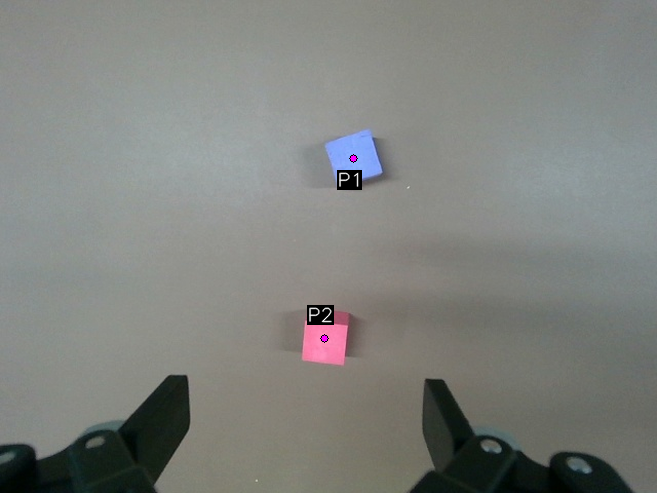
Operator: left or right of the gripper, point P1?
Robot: right
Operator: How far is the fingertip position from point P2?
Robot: 392 mm
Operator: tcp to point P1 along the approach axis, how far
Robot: 367 mm
